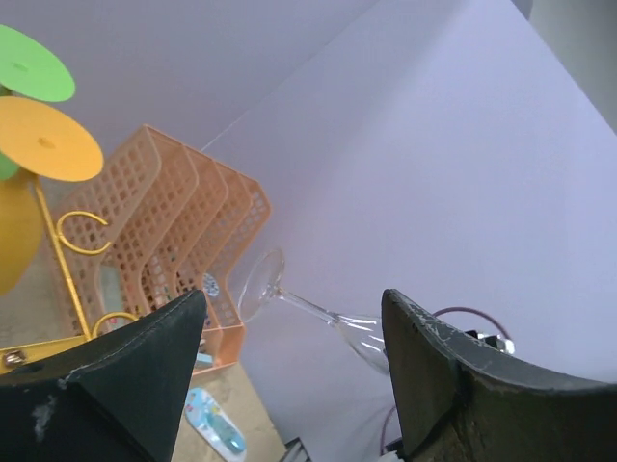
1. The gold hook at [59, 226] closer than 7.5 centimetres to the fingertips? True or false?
False.
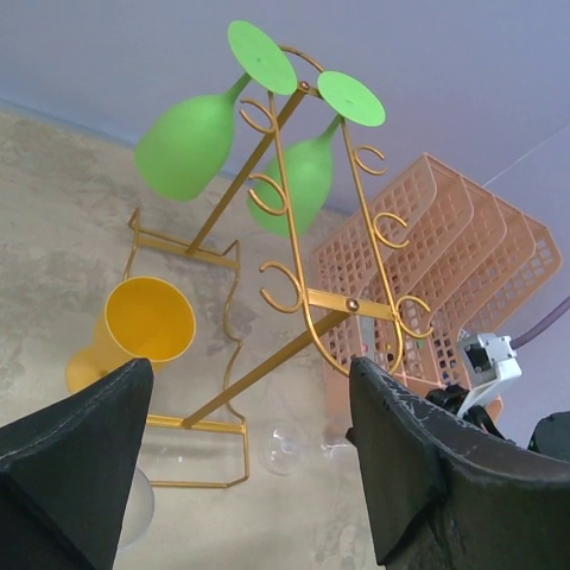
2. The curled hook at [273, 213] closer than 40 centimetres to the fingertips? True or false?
True.
